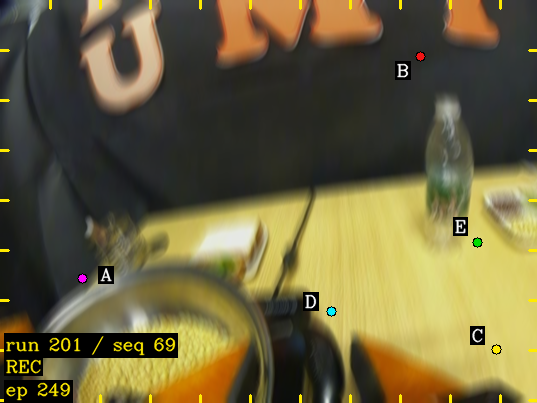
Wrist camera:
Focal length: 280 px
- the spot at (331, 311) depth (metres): 0.286
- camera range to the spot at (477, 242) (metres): 0.304
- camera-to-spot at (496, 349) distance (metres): 0.156
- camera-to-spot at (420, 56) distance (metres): 0.438
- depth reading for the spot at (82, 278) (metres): 0.736
